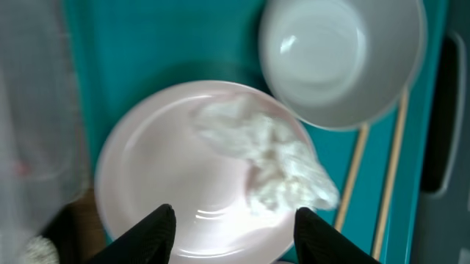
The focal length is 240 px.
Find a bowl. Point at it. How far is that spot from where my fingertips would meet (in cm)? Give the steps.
Where the fingertips would meet: pixel (233, 217), depth ~ 9.5 cm
Bowl: pixel (341, 46), depth ~ 20.9 cm
Ahead = object depth - fingertip depth = 20.9 - 9.5 = 11.4 cm
Right of the fingertips ~ 9.5 cm
Down from the fingertips ~ -11.0 cm
Distance = sqrt(ahead**2 + right**2 + down**2) = sqrt(11.4**2 + 9.5**2 + (-11.0)**2) = 18.5 cm
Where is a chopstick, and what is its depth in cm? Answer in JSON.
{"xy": [400, 114], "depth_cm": 23.5}
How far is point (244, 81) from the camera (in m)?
0.210
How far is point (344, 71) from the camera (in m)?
0.214
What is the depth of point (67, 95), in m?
0.186
